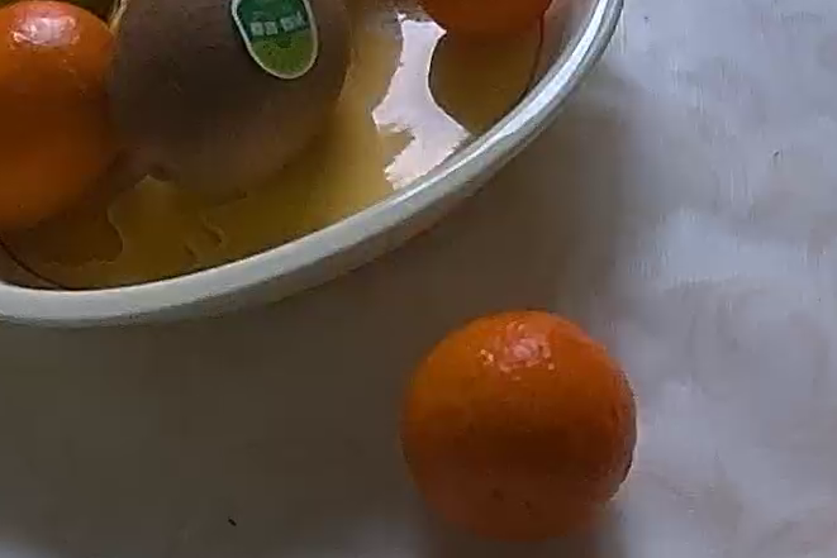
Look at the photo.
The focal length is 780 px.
For my lab report, what is the width of the larger orange at (x=518, y=410) (mm)? A rough figure will do. Digits only.

36

What distance is the larger orange at (x=518, y=410) from the camera at (mm)? A rough figure will do. Digits only.

113

